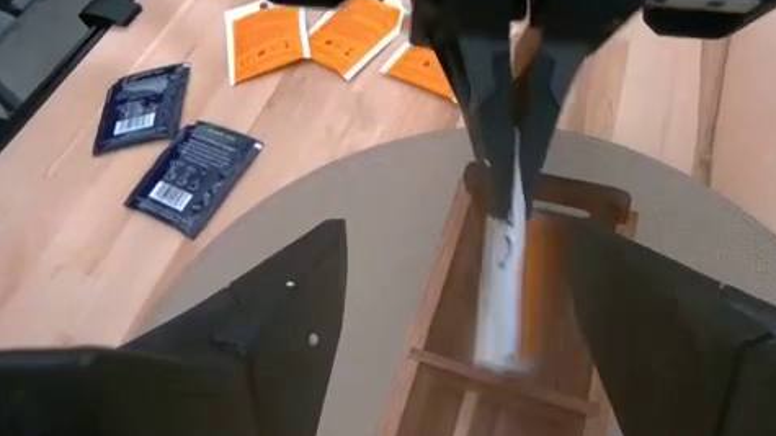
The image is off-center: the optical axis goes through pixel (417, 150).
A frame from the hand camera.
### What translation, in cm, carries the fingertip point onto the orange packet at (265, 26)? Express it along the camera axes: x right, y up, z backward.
(-12.6, 11.8, -31.0)

